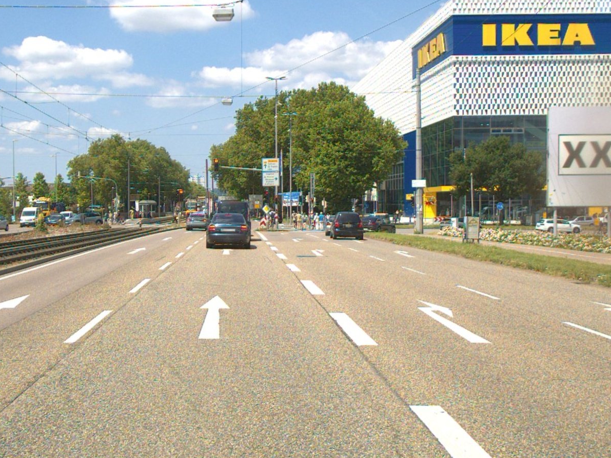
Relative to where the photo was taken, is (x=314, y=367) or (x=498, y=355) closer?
(x=314, y=367)

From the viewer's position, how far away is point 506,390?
7254 mm

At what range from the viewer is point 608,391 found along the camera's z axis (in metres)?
7.39

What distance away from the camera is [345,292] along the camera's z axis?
15.8m

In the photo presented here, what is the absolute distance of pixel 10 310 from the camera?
12.5 metres

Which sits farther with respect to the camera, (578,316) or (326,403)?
(578,316)

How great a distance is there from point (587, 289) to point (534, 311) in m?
4.71

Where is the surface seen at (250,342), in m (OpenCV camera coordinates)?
(-0.64, 1.25, 9.62)

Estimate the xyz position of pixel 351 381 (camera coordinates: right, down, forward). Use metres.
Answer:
(0.41, 1.31, 7.49)

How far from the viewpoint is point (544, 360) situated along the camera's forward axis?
8.80 m

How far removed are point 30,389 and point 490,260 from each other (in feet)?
72.9

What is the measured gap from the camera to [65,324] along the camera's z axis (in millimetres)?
10869

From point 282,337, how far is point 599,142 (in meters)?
31.1

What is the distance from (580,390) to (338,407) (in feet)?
7.63

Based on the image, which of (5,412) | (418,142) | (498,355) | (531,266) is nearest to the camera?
(5,412)

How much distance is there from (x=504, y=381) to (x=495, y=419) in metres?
1.47

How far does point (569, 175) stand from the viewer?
37.8m

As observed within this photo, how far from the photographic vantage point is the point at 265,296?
48.8 ft

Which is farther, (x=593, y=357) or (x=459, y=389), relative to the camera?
(x=593, y=357)

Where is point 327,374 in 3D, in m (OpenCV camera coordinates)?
(0.20, 1.30, 7.83)

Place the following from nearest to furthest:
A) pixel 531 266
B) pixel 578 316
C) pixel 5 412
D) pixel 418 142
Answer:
1. pixel 5 412
2. pixel 578 316
3. pixel 531 266
4. pixel 418 142

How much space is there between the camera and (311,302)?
13.9 meters

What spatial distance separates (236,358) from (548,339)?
4064 millimetres
